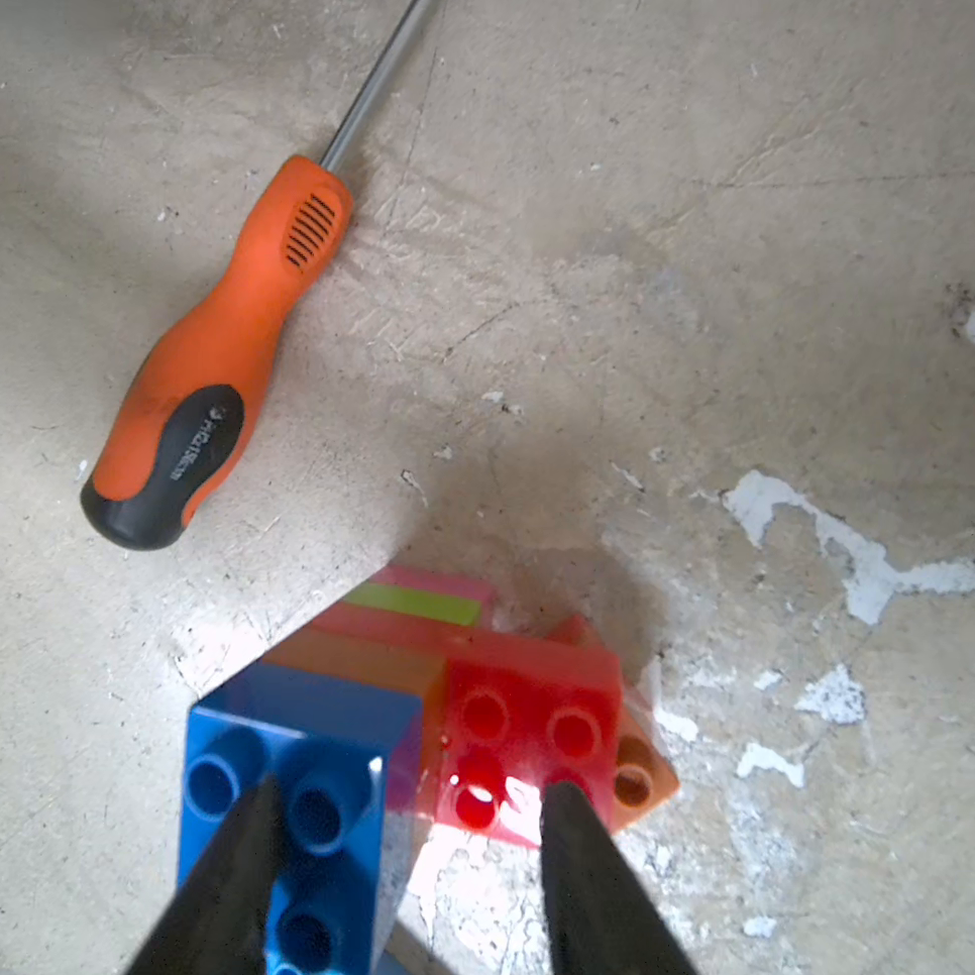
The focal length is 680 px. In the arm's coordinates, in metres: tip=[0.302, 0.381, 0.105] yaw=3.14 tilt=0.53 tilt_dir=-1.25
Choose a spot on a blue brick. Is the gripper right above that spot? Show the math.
Blue brick: at (325, 732)
Where the gripper would land: (414, 814)
Offset right in the picture: about -0.012 m
Offset up in the picture: about 0.011 m
Picture right, in the arm's axes = (cos(yaw), sin(yaw)) = (cos(3.14), sin(3.14)) = (-1.000, 0.002)
Picture up, in the arm's axes = (-sin(yaw), cos(yaw)) = (-0.002, -1.000)
Move = offset right * picture right + offset up * picture up = -0.012 * (-1.000, 0.002) + 0.011 * (-0.002, -1.000) = (0.012, -0.011) m
Goal = tip + move = (0.302, 0.381) + (0.012, -0.011) = (0.314, 0.370) m
Length of the move = sqrt(0.012^2 + (-0.011)^2) = 0.016 m
Lined up (within 0.02 m)? 0.016 < 0.02, so yes
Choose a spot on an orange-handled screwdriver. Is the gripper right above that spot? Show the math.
Orange-handled screwdriver: at (191, 408)
Where the gripper would land: (414, 814)
Offset right in the picture: about -0.068 m
Offset up in the picture: about 0.060 m
Picture right, in the arm's axes = (cos(yaw), sin(yaw)) = (cos(3.14), sin(3.14)) = (-1.000, 0.002)
Picture up, in the arm's axes = (-sin(yaw), cos(yaw)) = (-0.002, -1.000)
Move = offset right * picture right + offset up * picture up = -0.068 * (-1.000, 0.002) + 0.060 * (-0.002, -1.000) = (0.068, -0.060) m
Goal = tip + move = (0.302, 0.381) + (0.068, -0.060) = (0.370, 0.321) m
Length of the move = sqrt(0.068^2 + (-0.060)^2) = 0.091 m
Lined up (within 0.02 m)? 0.091 >= 0.02, so no
